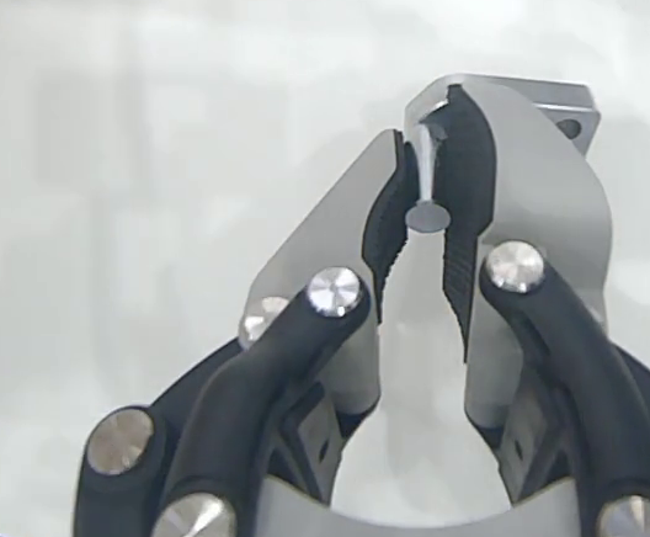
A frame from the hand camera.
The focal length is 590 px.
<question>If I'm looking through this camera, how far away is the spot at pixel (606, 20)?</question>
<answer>About 126mm from the camera.</answer>
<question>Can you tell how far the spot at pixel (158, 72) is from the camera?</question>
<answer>Looks like 171mm.</answer>
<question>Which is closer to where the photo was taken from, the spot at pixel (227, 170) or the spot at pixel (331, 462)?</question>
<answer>It looks like the spot at pixel (331, 462) is nearer.</answer>
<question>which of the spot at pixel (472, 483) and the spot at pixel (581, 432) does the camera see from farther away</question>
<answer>The spot at pixel (472, 483) is more distant.</answer>
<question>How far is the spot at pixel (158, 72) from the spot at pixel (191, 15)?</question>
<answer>19mm</answer>
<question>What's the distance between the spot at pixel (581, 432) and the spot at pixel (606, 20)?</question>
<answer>The distance is about 103mm.</answer>
